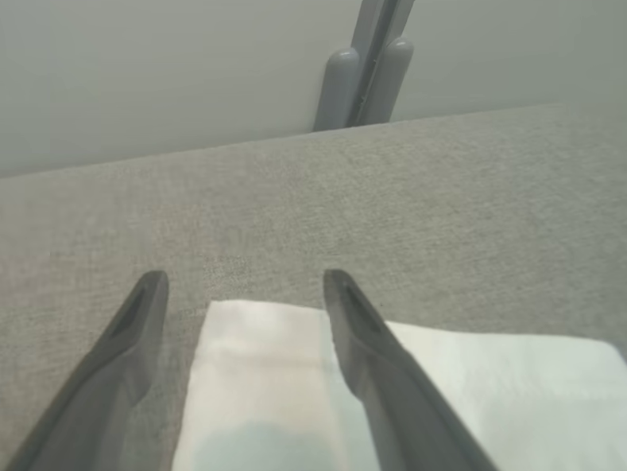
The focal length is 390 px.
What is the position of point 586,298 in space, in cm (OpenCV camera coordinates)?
(9.5, 2.2, 14.7)

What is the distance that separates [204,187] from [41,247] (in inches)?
2.56

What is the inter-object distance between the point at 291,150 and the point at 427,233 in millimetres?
70

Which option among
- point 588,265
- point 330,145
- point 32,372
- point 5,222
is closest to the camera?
point 32,372

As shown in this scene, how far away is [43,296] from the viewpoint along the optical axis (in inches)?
4.40

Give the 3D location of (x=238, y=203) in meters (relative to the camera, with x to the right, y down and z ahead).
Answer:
(-0.030, -0.013, 0.153)

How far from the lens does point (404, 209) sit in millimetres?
163

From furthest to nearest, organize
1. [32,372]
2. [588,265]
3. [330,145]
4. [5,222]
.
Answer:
[330,145], [588,265], [5,222], [32,372]

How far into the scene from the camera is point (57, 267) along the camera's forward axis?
0.390ft

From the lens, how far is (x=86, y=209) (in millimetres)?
138

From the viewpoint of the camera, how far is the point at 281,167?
17.1cm

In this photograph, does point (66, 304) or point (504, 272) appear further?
point (504, 272)

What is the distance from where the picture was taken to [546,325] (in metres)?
0.137

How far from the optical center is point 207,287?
123 millimetres

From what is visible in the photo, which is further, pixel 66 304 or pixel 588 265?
pixel 588 265

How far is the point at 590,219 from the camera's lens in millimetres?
175

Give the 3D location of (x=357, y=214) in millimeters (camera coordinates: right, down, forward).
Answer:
(17, -8, 158)

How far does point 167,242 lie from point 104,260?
0.022m

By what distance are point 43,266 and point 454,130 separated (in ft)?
0.642

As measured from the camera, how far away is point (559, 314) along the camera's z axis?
0.461ft

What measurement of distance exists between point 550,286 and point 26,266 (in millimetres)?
183

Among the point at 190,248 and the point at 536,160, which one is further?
the point at 536,160

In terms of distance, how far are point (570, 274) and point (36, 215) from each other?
0.200m
